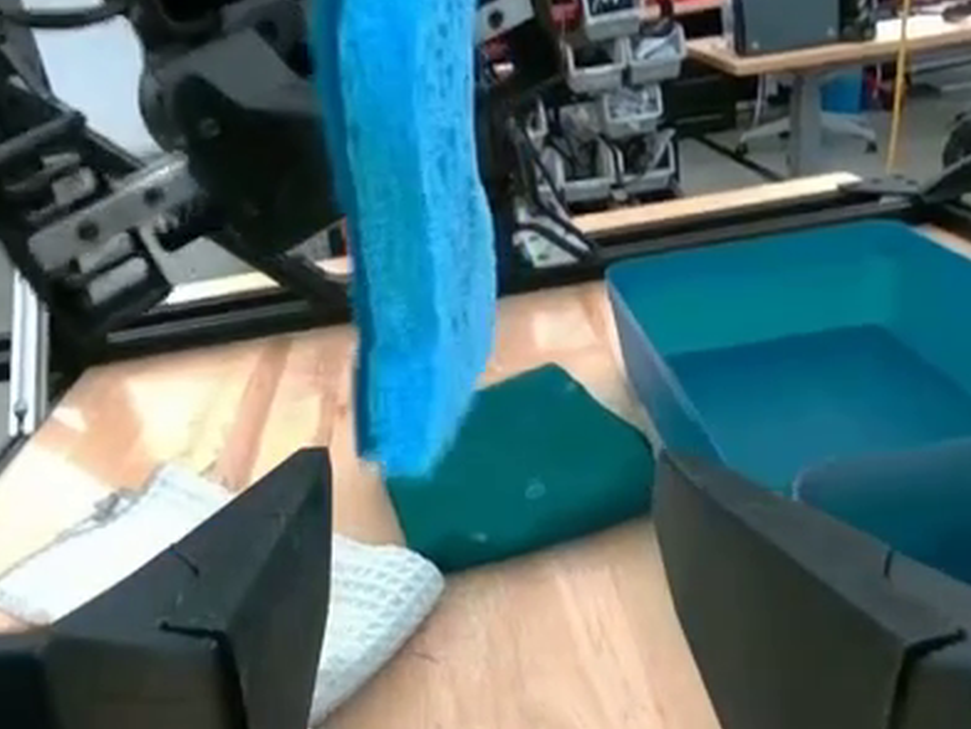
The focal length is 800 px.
Prompt: What forward advance puts the fingertips level with the dark teal cloth at (533, 467)? No need to be exact. Tell me briefly.
Response: About 259 millimeters along the axis.

Prompt: Please say if the dark teal cloth at (533, 467) is on the left or right of the tool. Answer in a sentence.
Response: Pretty sure it's right.

